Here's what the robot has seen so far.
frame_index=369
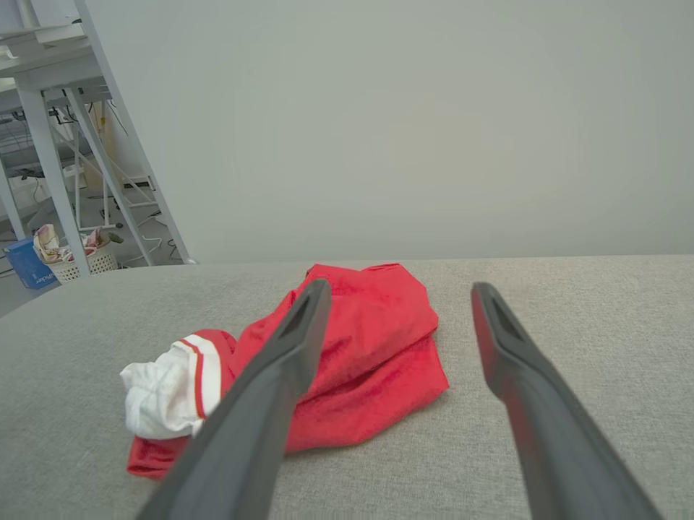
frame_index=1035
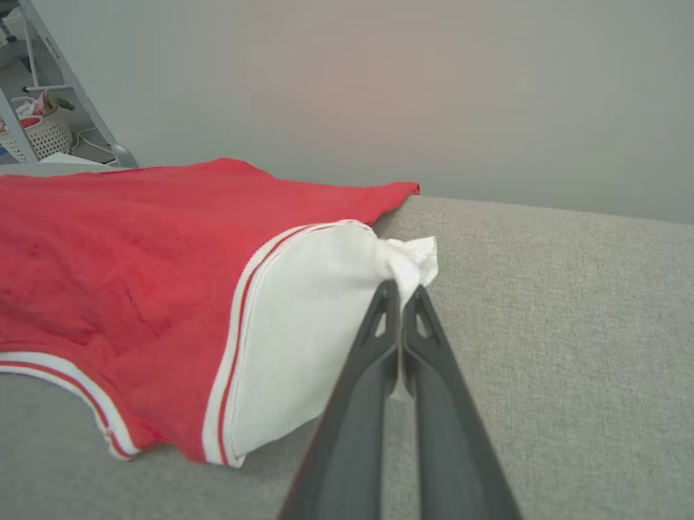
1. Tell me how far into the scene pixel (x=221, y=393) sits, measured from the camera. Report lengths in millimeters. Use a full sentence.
The z-distance from the camera to pixel (x=221, y=393) is 155 mm.
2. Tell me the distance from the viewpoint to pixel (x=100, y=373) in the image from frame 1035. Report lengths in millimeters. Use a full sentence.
Relative to the camera, pixel (x=100, y=373) in the image from frame 1035 sits at a depth of 227 mm.
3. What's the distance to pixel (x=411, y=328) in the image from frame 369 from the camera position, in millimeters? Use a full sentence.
The image puts pixel (x=411, y=328) in the image from frame 369 at a depth of 274 mm.
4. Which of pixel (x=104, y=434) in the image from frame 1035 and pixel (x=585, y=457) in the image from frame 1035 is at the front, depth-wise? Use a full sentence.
Of pixel (x=104, y=434) in the image from frame 1035 and pixel (x=585, y=457) in the image from frame 1035, the one in front from the camera's view is pixel (x=585, y=457) in the image from frame 1035.
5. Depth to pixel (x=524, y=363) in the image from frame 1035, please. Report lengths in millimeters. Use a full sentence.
The estimated depth of pixel (x=524, y=363) in the image from frame 1035 from the camera is 207 mm.
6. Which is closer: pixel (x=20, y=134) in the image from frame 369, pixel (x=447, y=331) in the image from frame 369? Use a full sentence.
Of pixel (x=20, y=134) in the image from frame 369 and pixel (x=447, y=331) in the image from frame 369, the camera is closer to pixel (x=447, y=331) in the image from frame 369.
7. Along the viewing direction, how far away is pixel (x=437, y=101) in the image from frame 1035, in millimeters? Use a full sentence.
The depth of pixel (x=437, y=101) in the image from frame 1035 is 455 mm.
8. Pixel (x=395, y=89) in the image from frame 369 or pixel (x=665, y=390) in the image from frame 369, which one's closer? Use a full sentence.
From the camera's viewpoint, the closer of pixel (x=665, y=390) in the image from frame 369 and pixel (x=395, y=89) in the image from frame 369 is pixel (x=665, y=390) in the image from frame 369.
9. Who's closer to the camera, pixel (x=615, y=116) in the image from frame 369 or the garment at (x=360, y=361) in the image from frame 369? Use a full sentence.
Depth-wise, of pixel (x=615, y=116) in the image from frame 369 and the garment at (x=360, y=361) in the image from frame 369, the nearer is the garment at (x=360, y=361) in the image from frame 369.
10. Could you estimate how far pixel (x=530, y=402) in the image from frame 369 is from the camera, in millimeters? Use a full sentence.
The z-distance from the camera to pixel (x=530, y=402) in the image from frame 369 is 66 mm.
